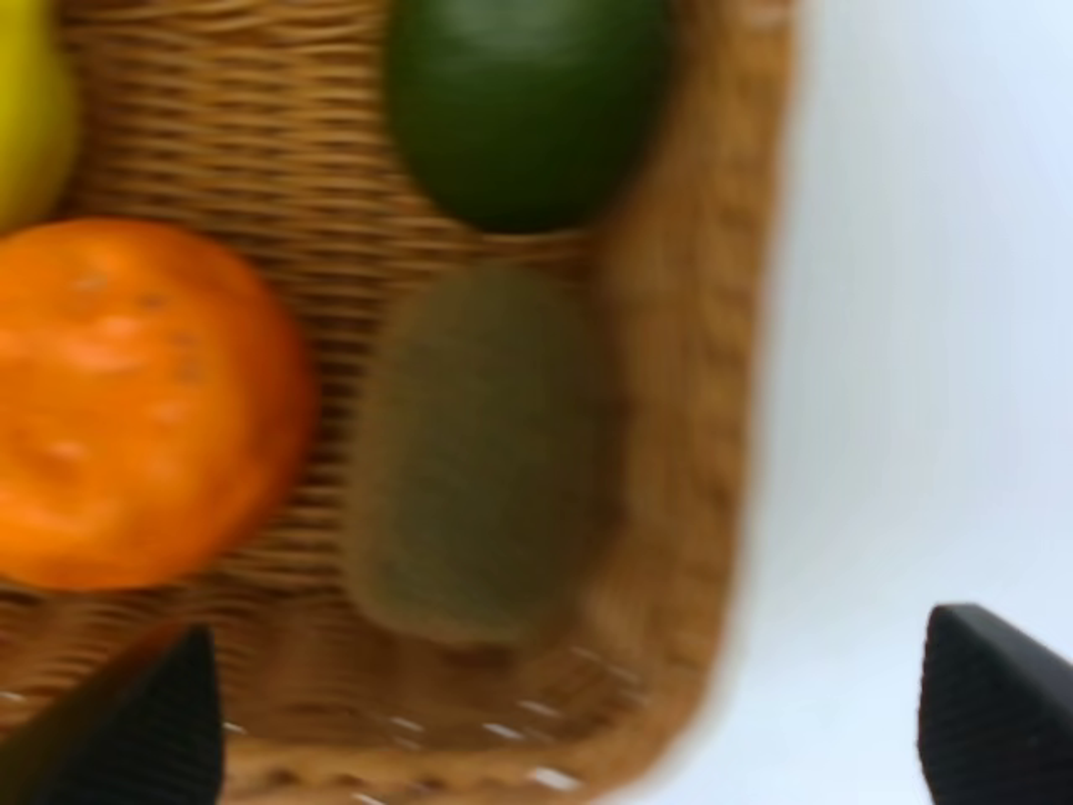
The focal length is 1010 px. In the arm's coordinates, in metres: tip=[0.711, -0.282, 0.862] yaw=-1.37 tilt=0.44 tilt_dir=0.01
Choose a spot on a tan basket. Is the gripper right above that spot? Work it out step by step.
Tan basket: pixel (237, 116)
Spot straight below the gripper: (505, 552)
Offset right in the picture ≈ -0.064 m
Offset up in the picture ≈ 0.107 m
Picture right, in the arm's axes = (cos(yaw), sin(yaw)) = (cos(-1.37), sin(-1.37)) = (0.199, -0.980)
Picture up, in the arm's axes = (-sin(yaw), cos(yaw)) = (0.980, 0.199)
Move = offset right × picture right + offset up × picture up = -0.064 × (0.199, -0.980) + 0.107 × (0.980, 0.199) = (0.092, 0.084) m
Goal = tip + move = (0.711, -0.282) + (0.092, 0.084) = (0.803, -0.198) m
Distance to move = √(0.092² + 0.084²) = 0.125 m
Lined up (within 0.02 m)? 0.125 ≥ 0.02, so no
